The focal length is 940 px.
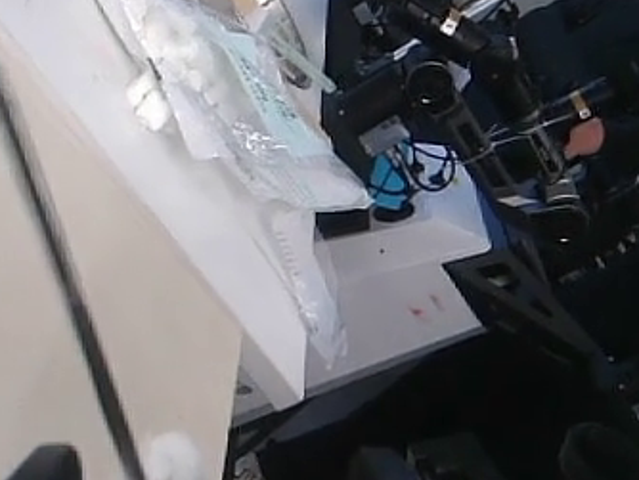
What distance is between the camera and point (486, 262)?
5.224 feet

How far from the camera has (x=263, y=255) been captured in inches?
32.58

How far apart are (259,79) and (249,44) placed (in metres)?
0.084

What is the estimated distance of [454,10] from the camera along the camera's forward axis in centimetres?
127.3

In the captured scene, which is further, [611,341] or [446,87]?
[611,341]

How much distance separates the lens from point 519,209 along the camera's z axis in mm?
1409

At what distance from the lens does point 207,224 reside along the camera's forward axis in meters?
0.752

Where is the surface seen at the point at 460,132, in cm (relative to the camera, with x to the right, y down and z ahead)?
(19.3, -14.9, 134.8)

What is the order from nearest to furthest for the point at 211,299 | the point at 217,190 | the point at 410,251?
the point at 211,299 → the point at 217,190 → the point at 410,251

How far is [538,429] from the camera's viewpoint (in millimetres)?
1735

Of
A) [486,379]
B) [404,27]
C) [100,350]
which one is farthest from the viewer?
[486,379]

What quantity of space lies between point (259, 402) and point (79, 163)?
267mm

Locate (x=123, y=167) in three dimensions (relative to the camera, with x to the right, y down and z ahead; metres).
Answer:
(-0.141, -0.053, 0.668)

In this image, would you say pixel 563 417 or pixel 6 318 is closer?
pixel 6 318

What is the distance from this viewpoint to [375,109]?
1327mm

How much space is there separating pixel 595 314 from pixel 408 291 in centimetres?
31.3

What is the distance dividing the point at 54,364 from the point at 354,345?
46.46 inches

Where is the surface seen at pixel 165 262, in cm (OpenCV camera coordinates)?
(-11.0, 1.6, 66.4)

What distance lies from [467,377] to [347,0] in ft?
2.456

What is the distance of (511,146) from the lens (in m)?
1.350

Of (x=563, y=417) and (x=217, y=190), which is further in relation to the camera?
(x=563, y=417)

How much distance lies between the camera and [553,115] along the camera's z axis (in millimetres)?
1365

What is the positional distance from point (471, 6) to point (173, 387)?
90.3cm
